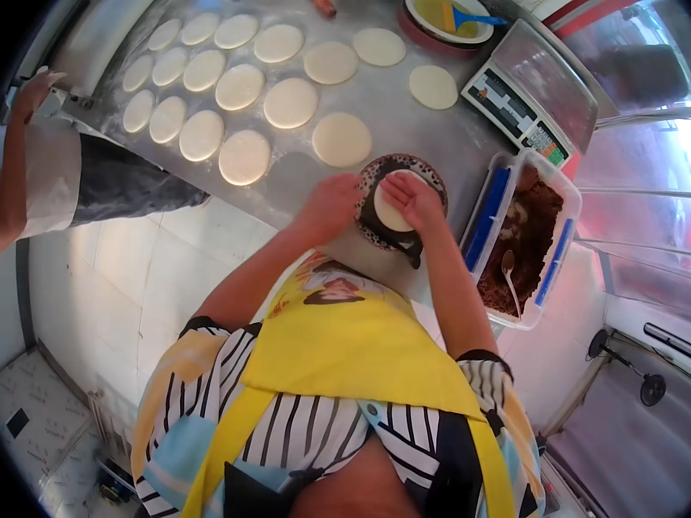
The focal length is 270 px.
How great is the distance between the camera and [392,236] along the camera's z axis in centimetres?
52.8

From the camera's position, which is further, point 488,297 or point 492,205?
point 488,297

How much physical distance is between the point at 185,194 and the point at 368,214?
3.202ft

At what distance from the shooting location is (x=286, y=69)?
1.574 feet

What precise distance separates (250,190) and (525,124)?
0.647m

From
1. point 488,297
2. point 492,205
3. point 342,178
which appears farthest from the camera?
point 488,297

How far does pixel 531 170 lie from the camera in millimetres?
454

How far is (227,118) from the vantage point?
49.4 centimetres

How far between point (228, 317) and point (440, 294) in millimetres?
330

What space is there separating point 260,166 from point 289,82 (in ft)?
0.656

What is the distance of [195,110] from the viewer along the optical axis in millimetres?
486

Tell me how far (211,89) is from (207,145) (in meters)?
0.150

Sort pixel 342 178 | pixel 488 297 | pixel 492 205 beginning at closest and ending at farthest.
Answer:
pixel 342 178 < pixel 492 205 < pixel 488 297

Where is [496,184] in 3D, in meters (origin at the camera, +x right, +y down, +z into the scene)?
(0.314, -0.159, 0.477)

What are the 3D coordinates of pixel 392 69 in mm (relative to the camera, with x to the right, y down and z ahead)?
(97, -433, 486)

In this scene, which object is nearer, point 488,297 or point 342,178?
point 342,178

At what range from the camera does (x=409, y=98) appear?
1.654ft

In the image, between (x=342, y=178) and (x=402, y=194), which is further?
(x=402, y=194)

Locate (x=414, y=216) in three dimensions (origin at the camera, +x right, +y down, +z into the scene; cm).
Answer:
(12.7, -8.0, 47.8)

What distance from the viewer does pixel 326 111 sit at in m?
0.508

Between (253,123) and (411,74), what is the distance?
0.367 metres

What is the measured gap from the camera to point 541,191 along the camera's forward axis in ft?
1.659

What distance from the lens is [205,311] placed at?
343 millimetres
